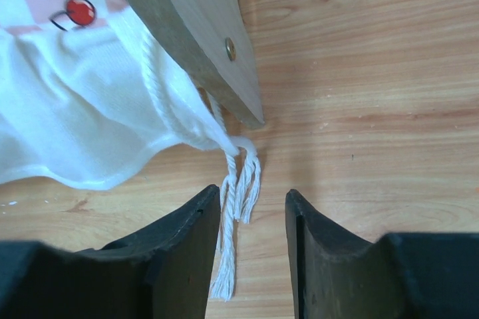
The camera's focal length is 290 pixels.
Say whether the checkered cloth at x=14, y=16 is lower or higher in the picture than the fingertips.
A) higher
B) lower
A
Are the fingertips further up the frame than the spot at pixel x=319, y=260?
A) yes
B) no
A
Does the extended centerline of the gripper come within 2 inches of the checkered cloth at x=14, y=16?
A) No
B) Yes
A
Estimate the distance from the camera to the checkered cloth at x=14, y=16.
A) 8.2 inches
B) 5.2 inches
B
